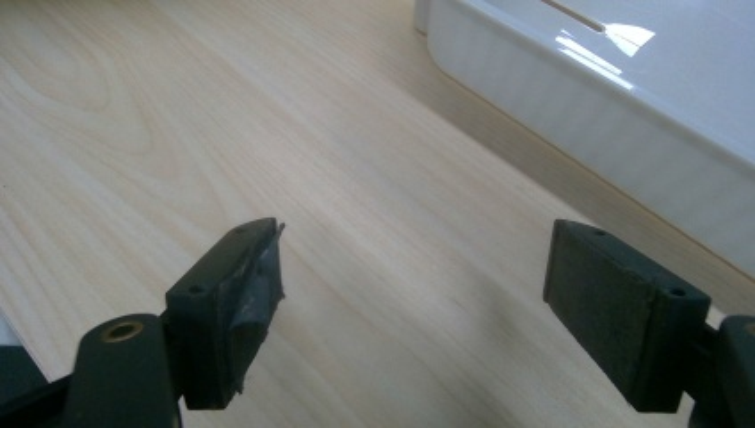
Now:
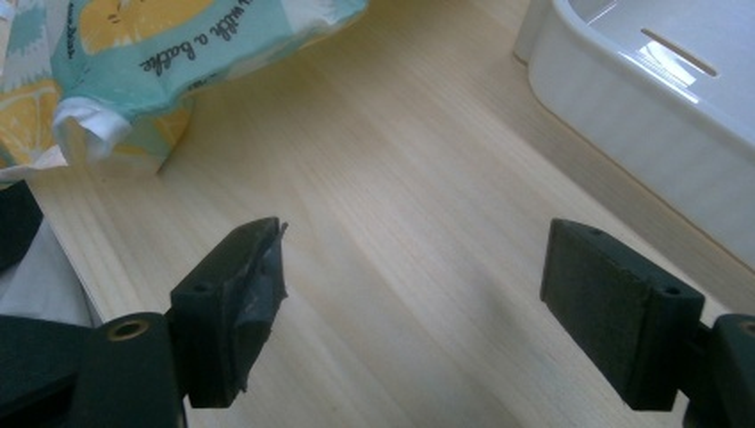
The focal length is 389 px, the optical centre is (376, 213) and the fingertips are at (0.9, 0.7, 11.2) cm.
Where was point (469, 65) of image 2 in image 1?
[370, 41]
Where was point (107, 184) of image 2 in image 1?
[8, 189]
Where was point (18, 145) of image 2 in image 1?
out of view
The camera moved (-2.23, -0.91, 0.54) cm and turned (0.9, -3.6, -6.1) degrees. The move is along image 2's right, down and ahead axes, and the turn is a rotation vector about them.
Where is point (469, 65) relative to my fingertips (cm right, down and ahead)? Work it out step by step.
Match in image 1: (370, 41)
Lens distortion: small
Without the rotation = (370, 41) rotated by (-0.9, 3.6, 6.1) degrees = (412, 49)
Disparity in x = 412 - 469 = -57 px
Pixels from centre = 412 - 376 = 36 px
Depth = (focal length * move right - pixels from centre * move ahead) / disparity = (389 * (-2.23) - 36 * 0.54) / (-57) = (-867.47 - 19.44) / (-57) = -886.91 / (-57) = 15.6 cm
Right of the camera = (x - centre x) * depth / focal length = (469 - 376) * 15.6 / 389 = 3.7 cm
Down from the camera = (y - centre y) * depth / focal length = (65 - 213) * 15.6 / 389 = -5.9 cm
From the fingertips = (right, down, depth) - fingertips = (3.7, -5.9, 15.6) - (0.9, 0.7, 11.2) = (2.8, -6.6, 4.4) cm
Between the fingers? no
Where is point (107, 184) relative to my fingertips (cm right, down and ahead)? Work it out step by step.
Match in image 1: (8, 189)
Lens distortion: small
Without the rotation = (8, 189) rotated by (-0.9, 3.6, 6.1) degrees = (56, 161)
Disparity in x = 56 - 107 = -51 px
Pixels from centre = 56 - 376 = -320 px
Depth = (focal length * move right - pixels from centre * move ahead) / disparity = (389 * (-2.23) - (-320) * 0.54) / (-51) = (-867.47 - (-172.8)) / (-51) = -694.67 / (-51) = 13.6 cm
Right of the camera = (x - centre x) * depth / focal length = (107 - 376) * 13.6 / 389 = -9.4 cm
Down from the camera = (y - centre y) * depth / focal length = (184 - 213) * 13.6 / 389 = -1.0 cm
From the fingertips = (right, down, depth) - fingertips = (-9.4, -1.0, 13.6) - (0.9, 0.7, 11.2) = (-10.3, -1.7, 2.4) cm
Between the fingers? no
